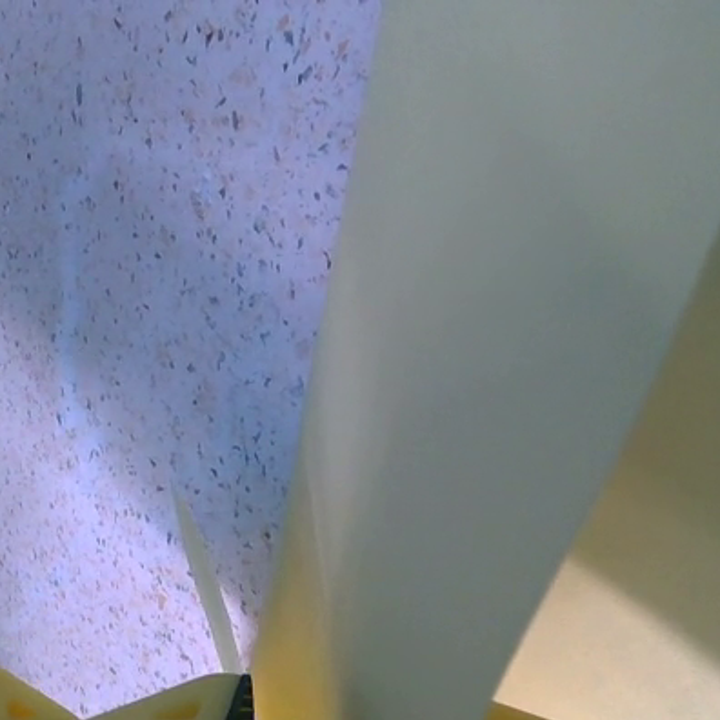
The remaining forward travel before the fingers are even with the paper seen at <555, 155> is 0.034 m.
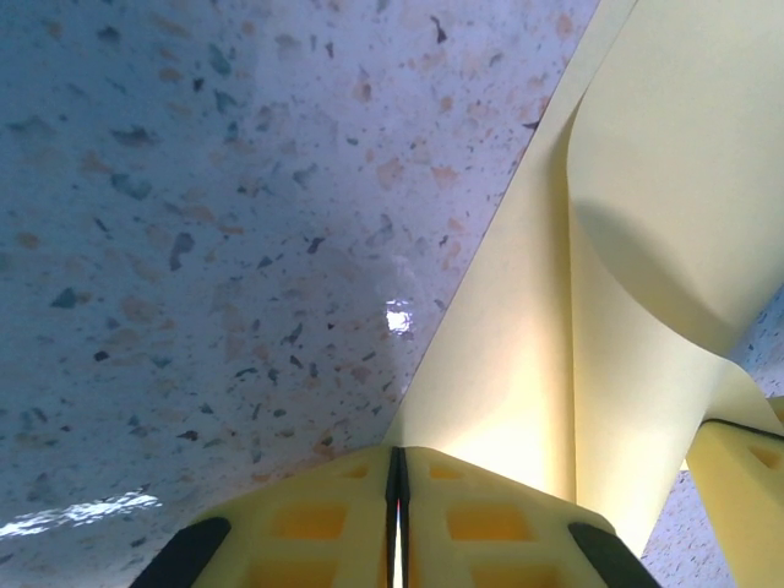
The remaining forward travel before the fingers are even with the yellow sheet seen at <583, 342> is 0.016 m.
